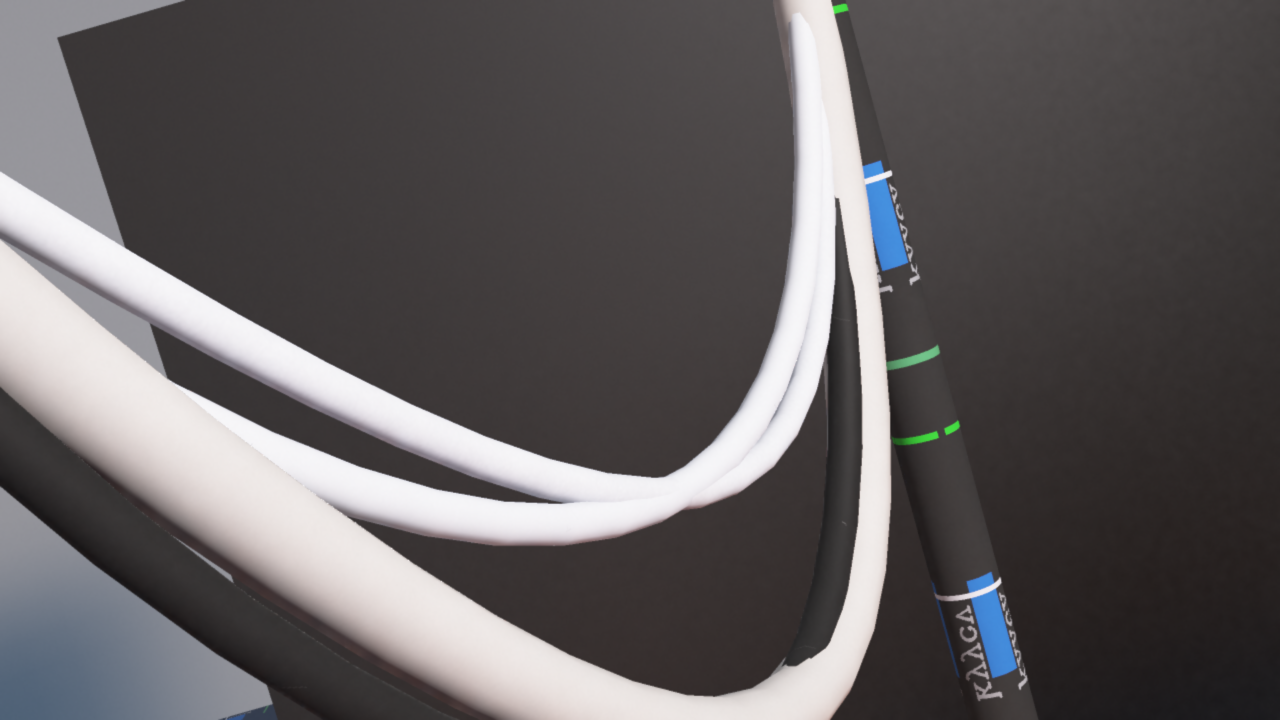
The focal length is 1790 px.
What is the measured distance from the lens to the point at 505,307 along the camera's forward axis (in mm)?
841

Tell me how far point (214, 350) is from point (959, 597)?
0.814 ft

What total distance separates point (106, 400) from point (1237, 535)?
2.517 feet

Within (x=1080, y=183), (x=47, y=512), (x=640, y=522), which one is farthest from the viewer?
(x=1080, y=183)

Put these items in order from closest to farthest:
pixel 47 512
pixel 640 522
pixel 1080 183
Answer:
1. pixel 47 512
2. pixel 640 522
3. pixel 1080 183

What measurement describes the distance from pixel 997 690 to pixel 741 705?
139 mm

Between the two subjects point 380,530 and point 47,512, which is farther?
point 380,530

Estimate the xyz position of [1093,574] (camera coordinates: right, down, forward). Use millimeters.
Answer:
(219, 104, 863)

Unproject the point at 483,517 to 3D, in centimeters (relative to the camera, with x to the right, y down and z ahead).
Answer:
(-2.1, 2.1, 24.1)

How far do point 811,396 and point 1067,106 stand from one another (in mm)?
528

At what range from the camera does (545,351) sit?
84.4 centimetres

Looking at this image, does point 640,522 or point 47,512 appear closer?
point 47,512

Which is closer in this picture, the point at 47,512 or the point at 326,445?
the point at 47,512

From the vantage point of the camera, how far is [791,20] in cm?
39.3

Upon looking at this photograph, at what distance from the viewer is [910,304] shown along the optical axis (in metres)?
0.404

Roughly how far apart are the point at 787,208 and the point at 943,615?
1.445 feet

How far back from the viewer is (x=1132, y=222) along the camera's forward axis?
0.843 m

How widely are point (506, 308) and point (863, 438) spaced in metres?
0.486

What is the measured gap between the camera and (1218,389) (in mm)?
854

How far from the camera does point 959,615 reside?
41.4 centimetres

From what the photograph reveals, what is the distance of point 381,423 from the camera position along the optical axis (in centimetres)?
22.7

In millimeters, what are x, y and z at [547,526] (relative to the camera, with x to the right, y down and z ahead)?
(-13, 24, 255)

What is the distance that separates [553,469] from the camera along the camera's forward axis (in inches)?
10.24
